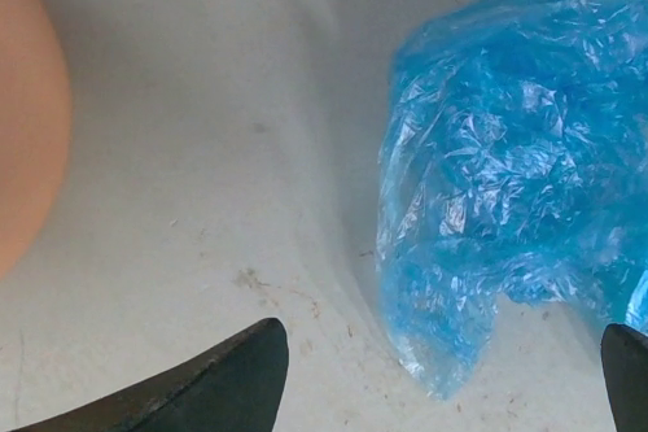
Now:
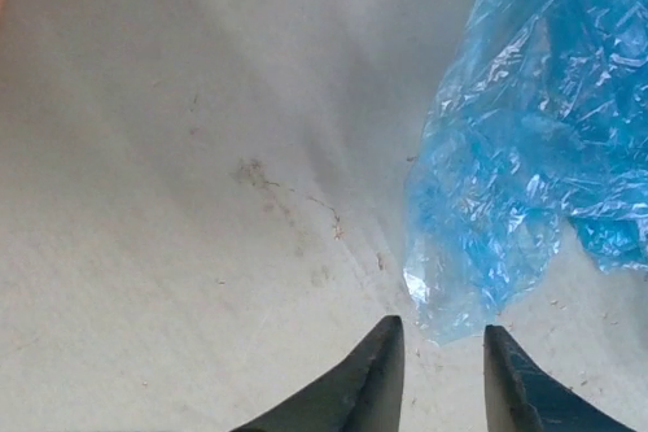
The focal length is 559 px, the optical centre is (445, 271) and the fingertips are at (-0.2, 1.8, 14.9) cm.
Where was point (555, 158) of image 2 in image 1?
[463, 262]
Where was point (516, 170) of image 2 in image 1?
[441, 278]
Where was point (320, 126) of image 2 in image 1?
[294, 237]
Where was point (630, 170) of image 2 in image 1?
[514, 256]
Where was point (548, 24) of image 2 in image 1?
[432, 180]
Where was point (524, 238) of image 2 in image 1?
[471, 310]
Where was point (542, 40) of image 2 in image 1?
[432, 190]
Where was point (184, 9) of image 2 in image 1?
[189, 169]
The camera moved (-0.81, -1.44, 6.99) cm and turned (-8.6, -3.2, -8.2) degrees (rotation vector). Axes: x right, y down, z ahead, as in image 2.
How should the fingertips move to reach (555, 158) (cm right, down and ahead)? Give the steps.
Match in image 1: (463, 262)
Lens distortion: small
Corrected for the turn = (463, 262) rotated by (8.6, 3.2, 8.2) degrees = (502, 182)
Disparity in x = 502 - 555 = -53 px
Pixels from centre = 502 - 445 = 57 px
Depth = (focal length * move right - pixels from centre * move ahead) / disparity = (559 * (-0.81) - 57 * 6.99) / (-53) = (-452.79 - 398.43) / (-53) = -851.22 / (-53) = 16.1 cm
Right of the camera = (x - centre x) * depth / focal length = (555 - 445) * 16.1 / 559 = 3.2 cm
Down from the camera = (y - centre y) * depth / focal length = (158 - 271) * 16.1 / 559 = -3.3 cm
From the fingertips = (right, down, depth) - fingertips = (3.2, -3.3, 16.1) - (-0.2, 1.8, 14.9) = (3.4, -5.1, 1.2) cm
Between the fingers? no
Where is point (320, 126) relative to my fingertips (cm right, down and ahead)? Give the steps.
Match in image 1: (294, 237)
Lens distortion: small
Corrected for the turn = (294, 237) rotated by (8.6, 3.2, 8.2) degrees = (336, 133)
Disparity in x = 336 - 320 = 16 px
Pixels from centre = 336 - 445 = -109 px
Depth = (focal length * move right - pixels from centre * move ahead) / disparity = (559 * (-0.81) - (-109) * 6.99) / 16 = (-452.79 - (-761.91)) / 16 = 309.12 / 16 = 19.3 cm
Right of the camera = (x - centre x) * depth / focal length = (320 - 445) * 19.3 / 559 = -4.3 cm
Down from the camera = (y - centre y) * depth / focal length = (126 - 271) * 19.3 / 559 = -5.0 cm
From the fingertips = (right, down, depth) - fingertips = (-4.3, -5.0, 19.3) - (-0.2, 1.8, 14.9) = (-4.1, -6.8, 4.4) cm
Between the fingers? no
